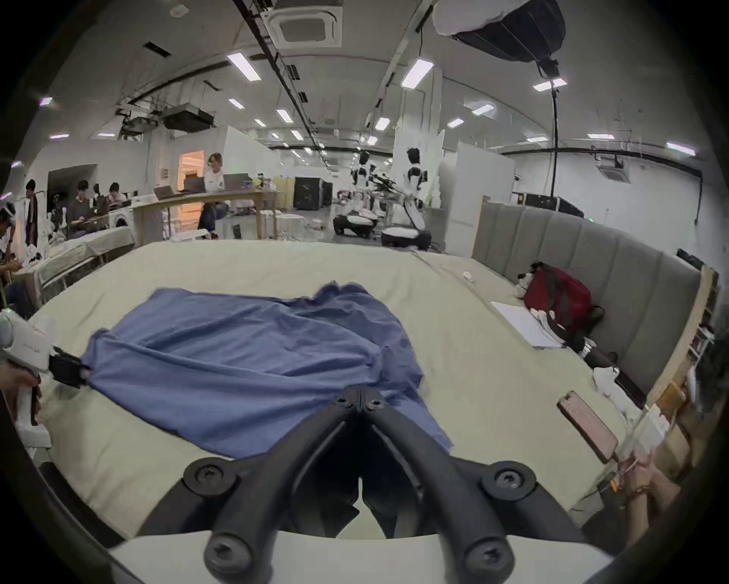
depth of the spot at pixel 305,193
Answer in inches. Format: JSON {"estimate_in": 289.5}
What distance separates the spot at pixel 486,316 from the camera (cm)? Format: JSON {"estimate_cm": 51.3}
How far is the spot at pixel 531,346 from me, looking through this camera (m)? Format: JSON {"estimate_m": 0.397}
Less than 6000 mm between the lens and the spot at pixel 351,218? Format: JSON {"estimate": true}
